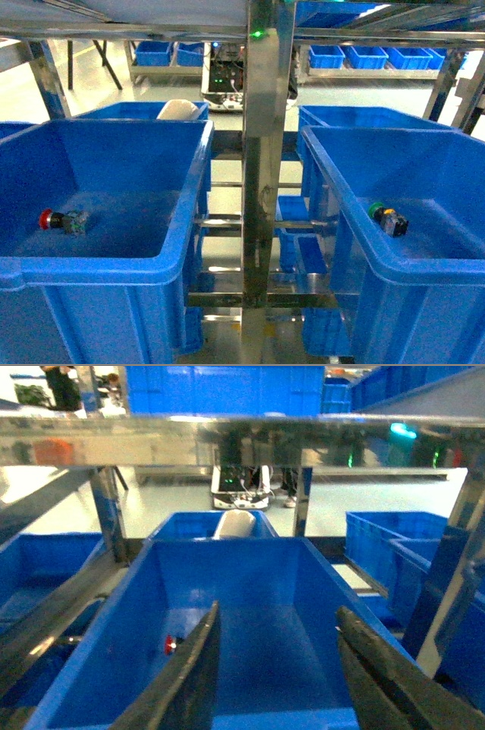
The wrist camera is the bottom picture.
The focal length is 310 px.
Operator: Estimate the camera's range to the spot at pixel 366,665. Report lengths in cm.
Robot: ~7.8 cm
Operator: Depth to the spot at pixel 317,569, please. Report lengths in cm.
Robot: ~58.0 cm
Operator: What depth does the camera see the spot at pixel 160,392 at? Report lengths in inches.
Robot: ~24.5 in
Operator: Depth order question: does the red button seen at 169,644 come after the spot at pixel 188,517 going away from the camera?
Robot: no
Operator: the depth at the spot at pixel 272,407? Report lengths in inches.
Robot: ~25.3 in
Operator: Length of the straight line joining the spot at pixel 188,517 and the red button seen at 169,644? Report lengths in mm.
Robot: ~646 mm
